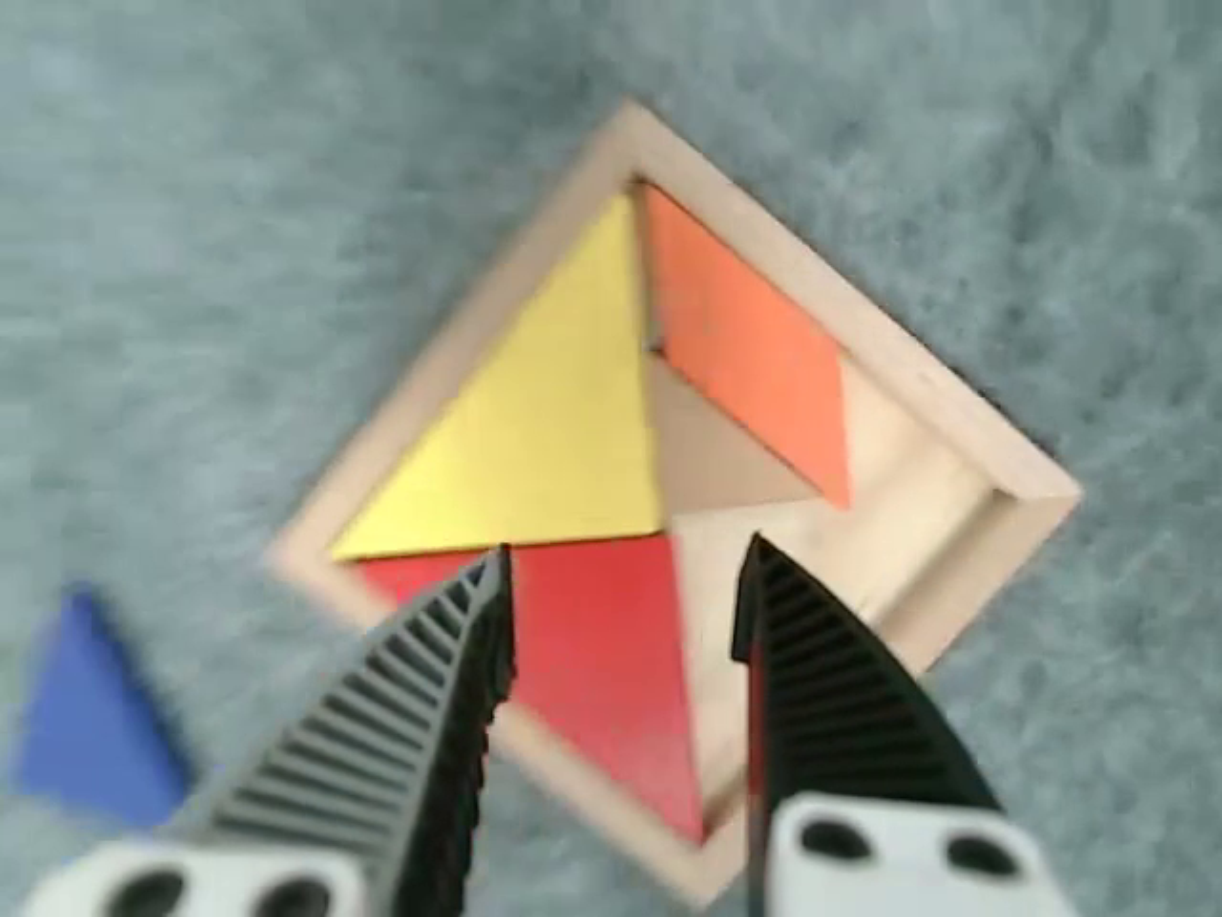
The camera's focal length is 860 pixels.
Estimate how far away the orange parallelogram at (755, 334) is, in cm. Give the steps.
Real span: about 2.6 cm
Edges: (704, 395), (787, 298)
Span in pixels = sqrt((787 - 704)^2 + (395 - 298)^2) = 128 px
Depth = focal length * real span / span in pixels = 860 * 2.6 / 128 = 17.5 cm
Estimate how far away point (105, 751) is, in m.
0.189
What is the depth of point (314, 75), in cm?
18.0
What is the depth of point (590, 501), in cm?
18.0
